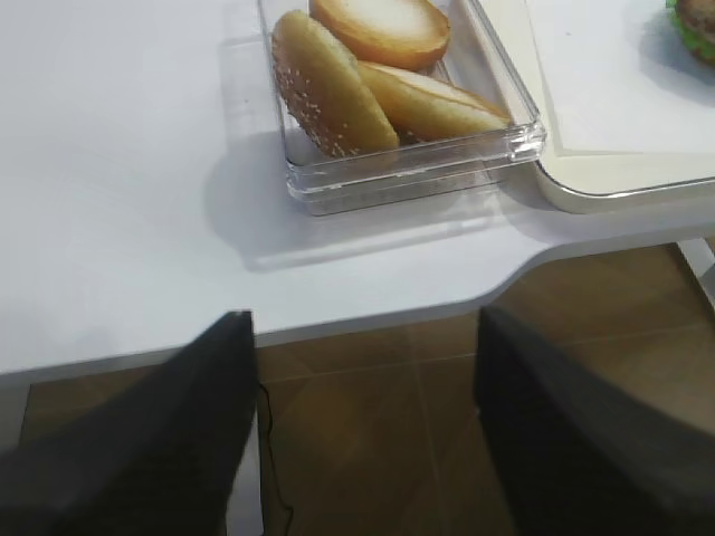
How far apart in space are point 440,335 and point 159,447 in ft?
3.58

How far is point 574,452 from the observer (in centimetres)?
7.2

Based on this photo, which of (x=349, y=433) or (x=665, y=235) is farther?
(x=349, y=433)

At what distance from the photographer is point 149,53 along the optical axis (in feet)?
1.39

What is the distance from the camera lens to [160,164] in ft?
1.18

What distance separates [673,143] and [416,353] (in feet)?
2.67

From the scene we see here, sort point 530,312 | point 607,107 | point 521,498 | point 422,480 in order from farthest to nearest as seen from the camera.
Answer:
point 530,312
point 422,480
point 607,107
point 521,498

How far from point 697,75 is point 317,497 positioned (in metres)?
0.86

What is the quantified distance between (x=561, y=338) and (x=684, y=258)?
361 millimetres

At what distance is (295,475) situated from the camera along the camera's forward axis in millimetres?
981

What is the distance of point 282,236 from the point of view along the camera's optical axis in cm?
32.1

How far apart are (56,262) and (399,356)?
0.86 m

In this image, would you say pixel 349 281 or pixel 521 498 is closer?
pixel 521 498

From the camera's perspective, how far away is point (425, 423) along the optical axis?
1027mm

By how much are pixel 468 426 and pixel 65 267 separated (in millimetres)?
868

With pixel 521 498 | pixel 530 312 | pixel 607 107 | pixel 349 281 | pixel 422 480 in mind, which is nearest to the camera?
pixel 521 498

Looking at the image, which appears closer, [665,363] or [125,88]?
[125,88]

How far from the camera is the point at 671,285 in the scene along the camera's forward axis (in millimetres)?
1190

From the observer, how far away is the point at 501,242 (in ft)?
1.02

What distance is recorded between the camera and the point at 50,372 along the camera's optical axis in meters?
0.28

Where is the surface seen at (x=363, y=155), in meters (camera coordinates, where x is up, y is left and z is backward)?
(0.046, -0.003, -0.287)

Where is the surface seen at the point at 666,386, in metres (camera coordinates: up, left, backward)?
(-0.277, -0.592, -1.062)

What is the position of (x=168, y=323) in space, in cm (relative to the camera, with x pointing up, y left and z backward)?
(-4.3, 10.1, -29.0)
